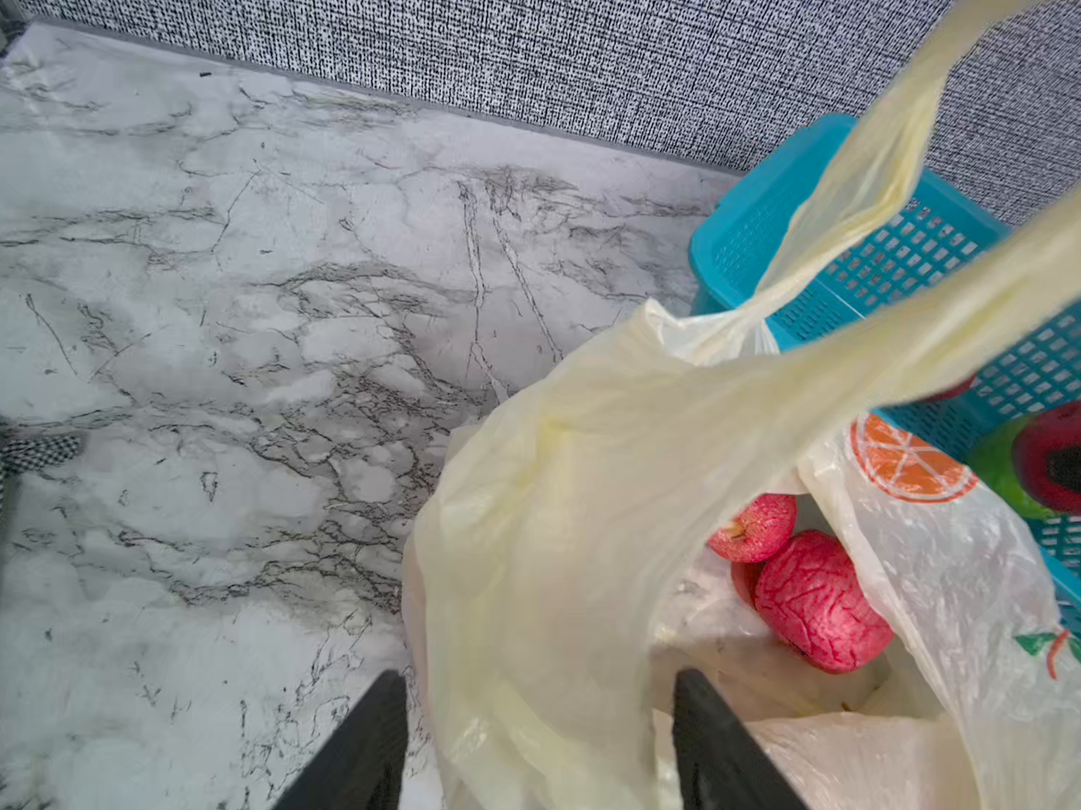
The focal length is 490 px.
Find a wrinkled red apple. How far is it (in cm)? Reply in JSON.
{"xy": [756, 532], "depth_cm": 27.5}
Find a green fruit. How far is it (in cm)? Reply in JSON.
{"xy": [988, 457], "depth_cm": 36.6}
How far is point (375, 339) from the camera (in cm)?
31.6
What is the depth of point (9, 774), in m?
0.193
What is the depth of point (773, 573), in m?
0.276
